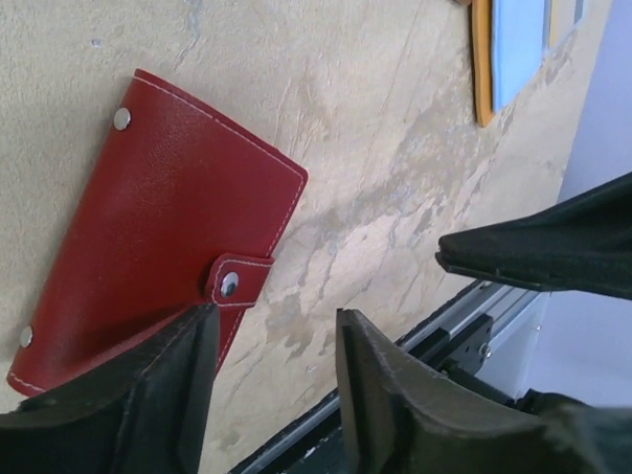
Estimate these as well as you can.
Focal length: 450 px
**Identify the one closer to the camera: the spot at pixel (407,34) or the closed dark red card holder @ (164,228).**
the closed dark red card holder @ (164,228)

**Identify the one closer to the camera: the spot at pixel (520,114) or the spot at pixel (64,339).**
the spot at pixel (64,339)

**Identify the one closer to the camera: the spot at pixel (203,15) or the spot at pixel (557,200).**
the spot at pixel (203,15)

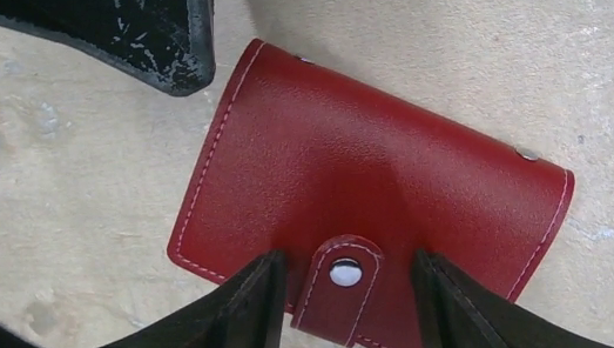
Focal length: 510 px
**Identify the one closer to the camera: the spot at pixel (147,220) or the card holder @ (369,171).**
the card holder @ (369,171)

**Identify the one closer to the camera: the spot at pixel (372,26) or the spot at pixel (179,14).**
the spot at pixel (179,14)

